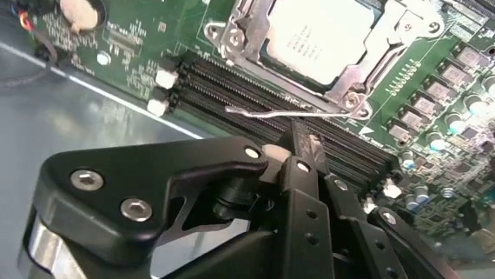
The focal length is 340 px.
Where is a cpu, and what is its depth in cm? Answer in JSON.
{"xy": [316, 29], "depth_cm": 16.5}
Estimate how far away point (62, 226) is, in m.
0.067
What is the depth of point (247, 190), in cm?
10.9
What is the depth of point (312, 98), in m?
0.196
